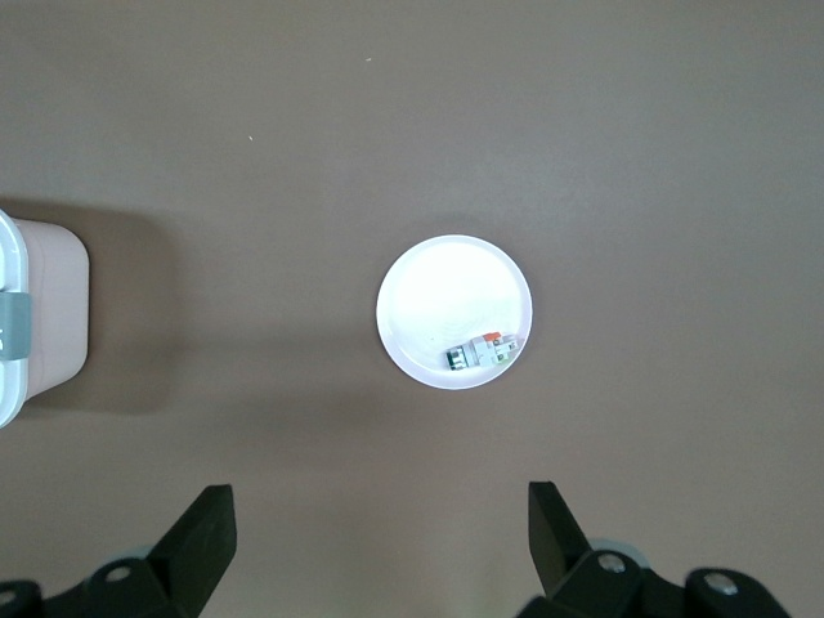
Up or down in my own frame, to aim at the white plate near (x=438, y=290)?
Answer:
Up, in the image.
How far should the hand move laterally to line up with the white plate?
Answer:
4.3cm right to line up with the white plate.
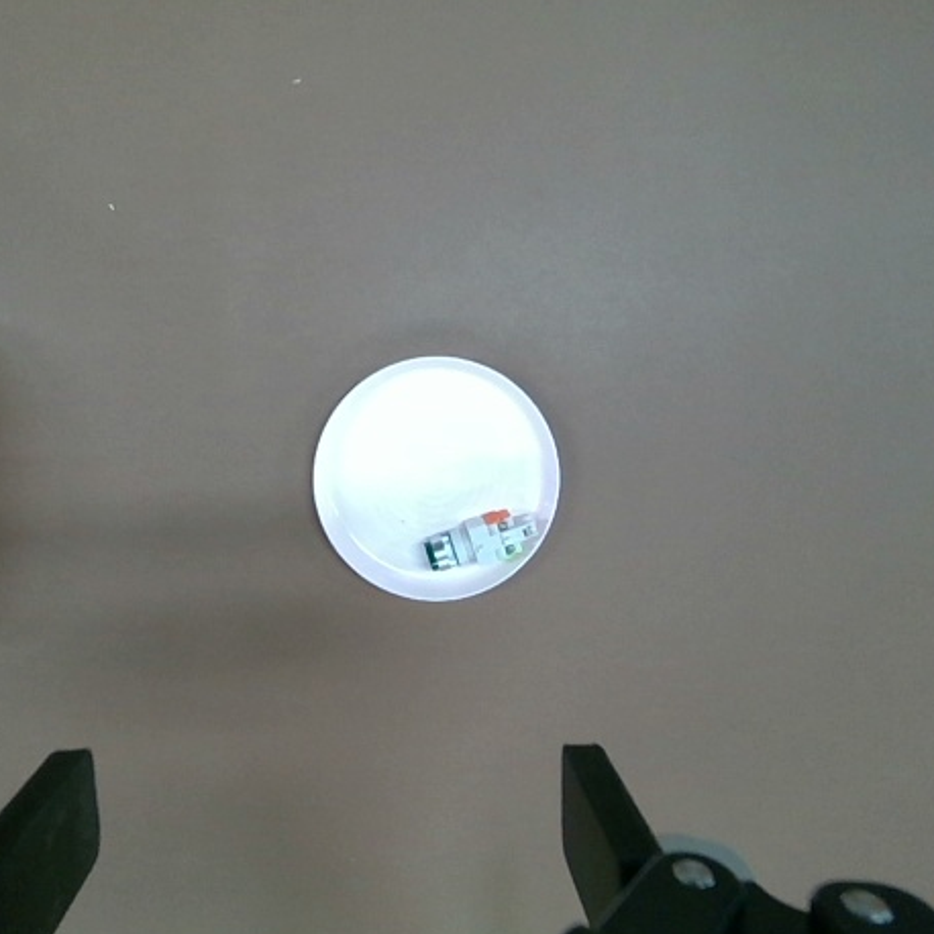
Up or down in my own frame, to aim at the pink plate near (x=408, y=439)?
Answer:
Up, in the image.
How far should the hand move laterally to line up with the pink plate?
Answer:
3.5cm right to line up with the pink plate.
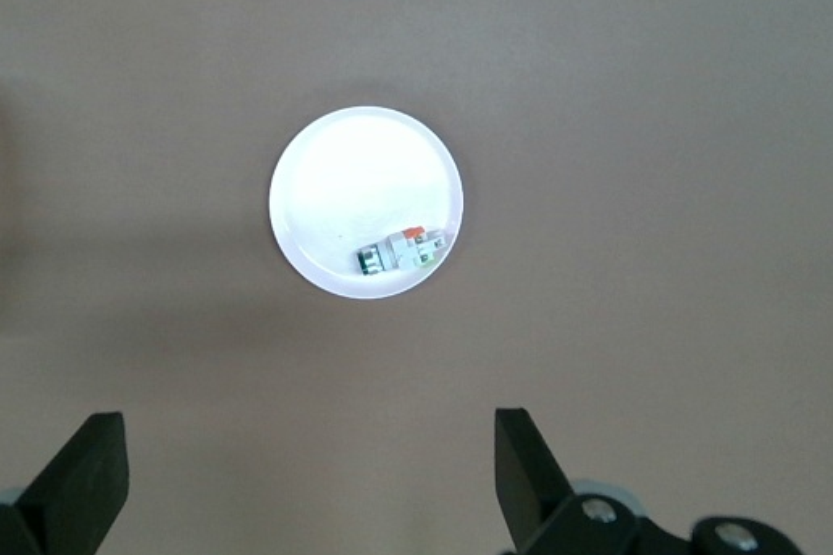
Up or down in my own frame, to aim at the pink plate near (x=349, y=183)?
Answer:
Up, in the image.
How far should the hand move laterally to line up with the pink plate?
Answer:
1.2cm right to line up with the pink plate.
